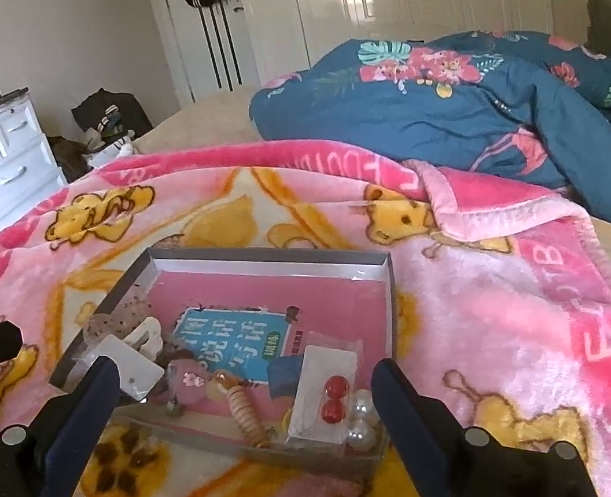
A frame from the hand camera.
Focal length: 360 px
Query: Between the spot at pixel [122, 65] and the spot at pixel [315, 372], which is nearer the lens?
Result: Checking the spot at pixel [315, 372] against the spot at pixel [122, 65], the one with less depth is the spot at pixel [315, 372].
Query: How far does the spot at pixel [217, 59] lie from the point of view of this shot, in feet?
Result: Seen from the camera, the spot at pixel [217, 59] lies at a depth of 9.8 ft.
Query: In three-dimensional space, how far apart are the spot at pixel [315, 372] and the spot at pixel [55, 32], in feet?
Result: The spot at pixel [315, 372] and the spot at pixel [55, 32] sit about 8.3 ft from each other.
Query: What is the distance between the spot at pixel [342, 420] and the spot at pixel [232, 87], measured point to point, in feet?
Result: In the real scene, the spot at pixel [342, 420] and the spot at pixel [232, 87] are separated by 11.3 ft, point to point.
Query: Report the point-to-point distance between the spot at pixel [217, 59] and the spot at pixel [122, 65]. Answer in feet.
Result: The direct distance between the spot at pixel [217, 59] and the spot at pixel [122, 65] works out to 3.2 ft.
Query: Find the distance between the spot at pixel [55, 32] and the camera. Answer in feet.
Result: Seen from the camera, the spot at pixel [55, 32] lies at a depth of 5.0 ft.
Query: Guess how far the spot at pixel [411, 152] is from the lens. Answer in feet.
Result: The range from the camera to the spot at pixel [411, 152] is 1.7 ft.
